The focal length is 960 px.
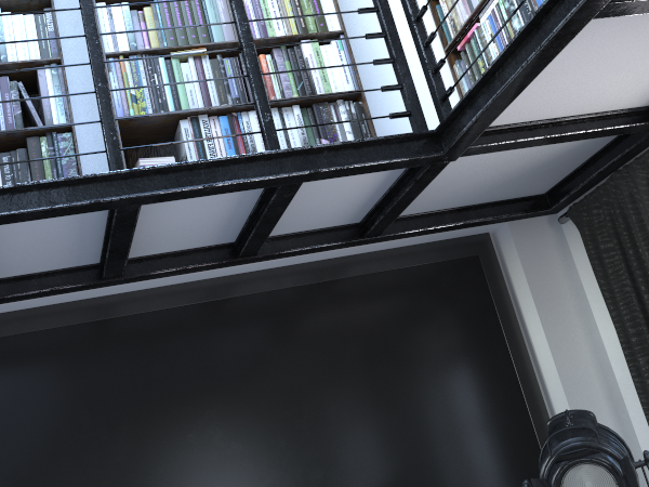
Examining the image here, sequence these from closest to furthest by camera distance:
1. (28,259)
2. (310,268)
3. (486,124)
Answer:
(486,124) < (28,259) < (310,268)

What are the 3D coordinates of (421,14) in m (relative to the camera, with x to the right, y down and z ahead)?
(0.33, -0.78, 3.22)

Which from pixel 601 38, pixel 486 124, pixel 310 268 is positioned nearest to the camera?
pixel 601 38

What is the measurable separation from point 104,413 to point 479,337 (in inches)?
62.9

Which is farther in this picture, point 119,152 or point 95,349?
point 95,349

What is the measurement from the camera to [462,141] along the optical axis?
10.1ft

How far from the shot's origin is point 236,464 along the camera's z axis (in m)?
3.74

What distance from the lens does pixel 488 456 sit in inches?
158

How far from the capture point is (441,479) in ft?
12.9

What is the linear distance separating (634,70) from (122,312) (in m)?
2.09

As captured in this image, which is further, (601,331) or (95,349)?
(601,331)

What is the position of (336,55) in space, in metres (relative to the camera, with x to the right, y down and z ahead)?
(0.05, -0.79, 3.98)

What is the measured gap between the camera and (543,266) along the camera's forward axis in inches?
167

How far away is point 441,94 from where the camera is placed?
3.19 metres

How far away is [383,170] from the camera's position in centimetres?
318

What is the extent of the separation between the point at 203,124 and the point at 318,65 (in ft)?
1.87

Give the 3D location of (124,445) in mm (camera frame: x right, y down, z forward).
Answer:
(-751, 755, 3649)

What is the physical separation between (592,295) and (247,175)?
1886mm

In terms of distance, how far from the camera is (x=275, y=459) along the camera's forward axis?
3.78 m

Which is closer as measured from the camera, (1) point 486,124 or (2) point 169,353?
(1) point 486,124

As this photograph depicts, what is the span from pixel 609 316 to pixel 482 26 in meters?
1.33

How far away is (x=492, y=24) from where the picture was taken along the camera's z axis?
159 inches

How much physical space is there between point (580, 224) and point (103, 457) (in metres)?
2.12
